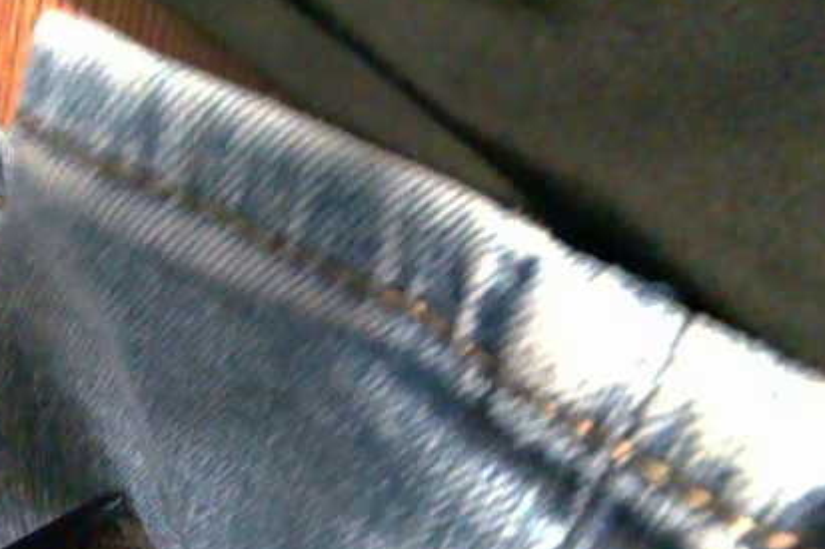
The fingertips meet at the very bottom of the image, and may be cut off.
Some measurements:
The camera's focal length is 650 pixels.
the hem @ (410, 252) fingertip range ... 4 centimetres
